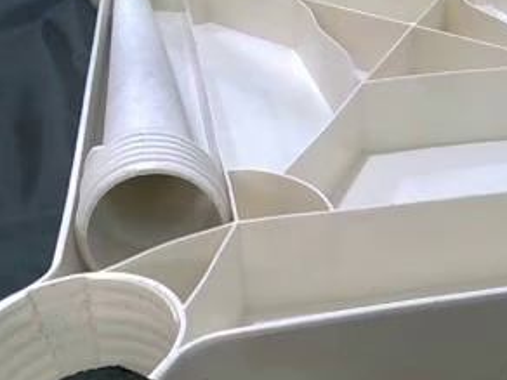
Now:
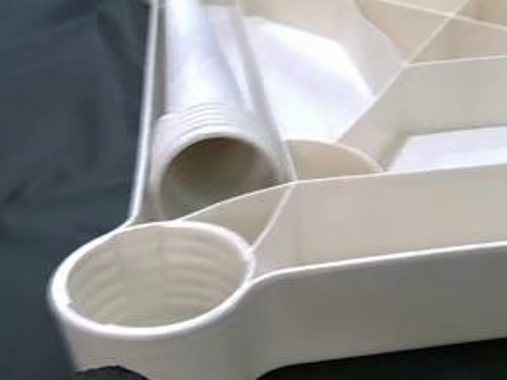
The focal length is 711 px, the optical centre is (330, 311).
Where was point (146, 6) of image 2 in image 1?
[95, 12]
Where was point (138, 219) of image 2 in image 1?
[59, 270]
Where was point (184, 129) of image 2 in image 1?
[114, 165]
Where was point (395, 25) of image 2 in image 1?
[354, 34]
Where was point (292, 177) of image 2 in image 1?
[234, 216]
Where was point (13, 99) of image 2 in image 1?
out of view
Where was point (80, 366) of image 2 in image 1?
out of view
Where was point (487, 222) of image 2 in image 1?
[451, 260]
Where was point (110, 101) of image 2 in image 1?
[52, 119]
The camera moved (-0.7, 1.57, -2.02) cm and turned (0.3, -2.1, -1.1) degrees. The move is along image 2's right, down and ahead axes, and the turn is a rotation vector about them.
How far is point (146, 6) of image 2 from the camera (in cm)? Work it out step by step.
In image 1: (95, 12)
Lens distortion: small
Without the rotation = (95, 12) rotated by (-0.3, 2.1, 1.1) degrees = (130, 16)
Parallax in x = 130 - 146 = -16 px
Pixels from centre = 130 - 330 = -200 px
Depth = (focal length × move right - pixels from centre × move ahead) / parallax = (711 × (-0.7) - (-200) × (-2.02)) / (-16) = (-497.7 - 404) / (-16) = -901.7 / (-16) = 56.4 cm
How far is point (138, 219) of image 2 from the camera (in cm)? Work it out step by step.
In image 1: (59, 270)
Lens distortion: small
Without the rotation = (59, 270) rotated by (-0.3, 2.1, 1.1) degrees = (89, 269)
Parallax in y = 269 - 219 = 50 px
Pixels from centre = 269 - 311 = -42 px
Depth = (focal length × move down - pixels from centre × move ahead) / parallax = (711 × 1.57 - (-42) × (-2.02)) / 50 = (1116.27 - 84.84) / 50 = 1031.43 / 50 = 20.6 cm
